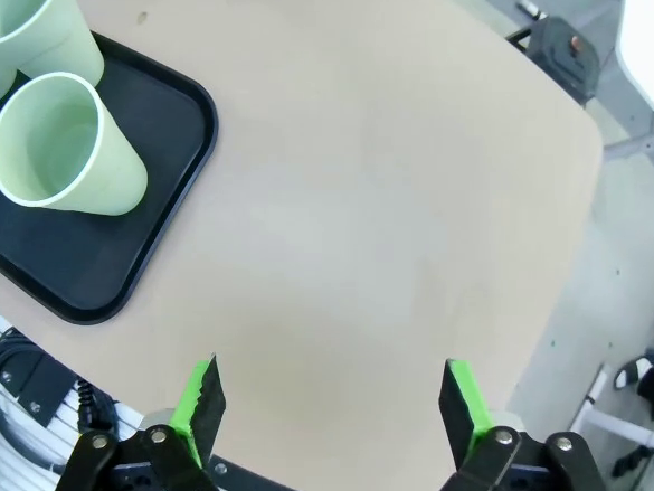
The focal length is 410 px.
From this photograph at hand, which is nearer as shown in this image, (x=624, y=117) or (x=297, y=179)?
(x=297, y=179)

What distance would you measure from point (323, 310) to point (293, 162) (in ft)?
0.483

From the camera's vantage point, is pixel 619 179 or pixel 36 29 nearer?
pixel 36 29

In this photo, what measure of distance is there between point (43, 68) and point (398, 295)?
403 millimetres

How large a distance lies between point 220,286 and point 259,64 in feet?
0.753

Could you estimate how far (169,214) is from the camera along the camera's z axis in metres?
0.354

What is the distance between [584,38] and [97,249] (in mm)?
1566

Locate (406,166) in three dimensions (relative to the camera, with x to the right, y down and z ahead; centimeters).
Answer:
(8.3, -8.3, 41.4)

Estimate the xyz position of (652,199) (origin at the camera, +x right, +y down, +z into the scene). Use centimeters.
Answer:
(182.2, -27.4, 174.0)

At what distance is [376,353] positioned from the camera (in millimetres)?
401

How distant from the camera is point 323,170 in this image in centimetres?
39.7

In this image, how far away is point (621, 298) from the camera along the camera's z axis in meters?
1.648

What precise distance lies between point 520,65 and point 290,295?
16.26 inches

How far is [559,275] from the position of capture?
452 mm

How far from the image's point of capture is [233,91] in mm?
382

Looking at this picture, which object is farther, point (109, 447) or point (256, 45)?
point (256, 45)

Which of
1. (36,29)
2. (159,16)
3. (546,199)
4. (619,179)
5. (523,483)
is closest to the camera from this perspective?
(523,483)

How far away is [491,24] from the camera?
1496 millimetres

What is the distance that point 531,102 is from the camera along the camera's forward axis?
455 millimetres

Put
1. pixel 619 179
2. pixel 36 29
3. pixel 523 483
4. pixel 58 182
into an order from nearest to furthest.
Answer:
1. pixel 523 483
2. pixel 36 29
3. pixel 58 182
4. pixel 619 179

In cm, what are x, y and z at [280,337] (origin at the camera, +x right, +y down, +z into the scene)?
(-4.5, 8.8, 38.2)

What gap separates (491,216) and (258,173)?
0.258m

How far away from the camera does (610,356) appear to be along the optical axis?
1.629 meters
